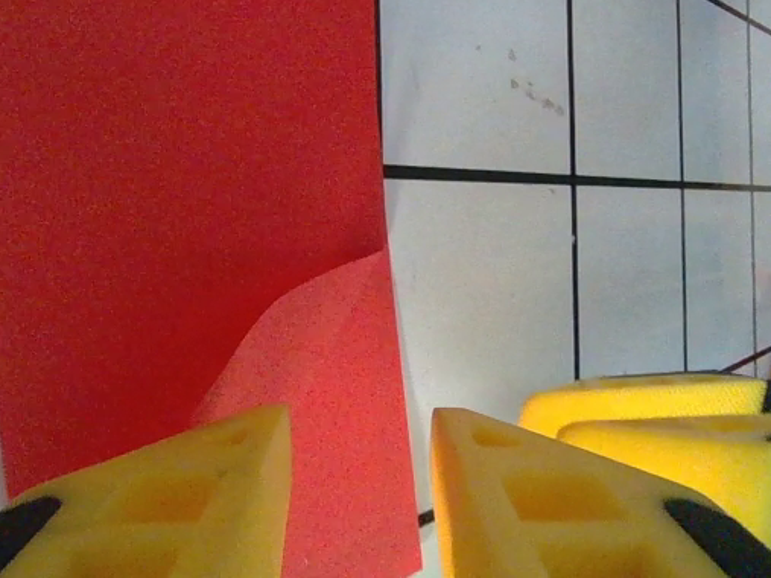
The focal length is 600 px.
how much sideways and how much vertical for the gripper to target the red sheet near (x=161, y=6)
I need it in mm. Digits only. Use signs: + is left and up. (41, 56)
Measured only along the gripper's pointing direction, how far away from the fingertips is the red sheet near (x=161, y=6)? I need it in mm. Digits only. 62
